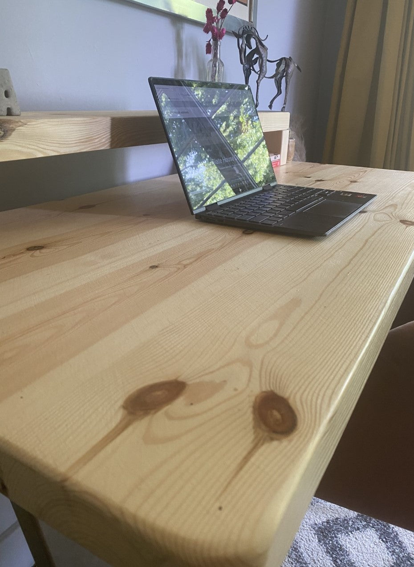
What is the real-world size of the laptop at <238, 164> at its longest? Roughly 318 millimetres.
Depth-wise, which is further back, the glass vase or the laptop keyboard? The glass vase.
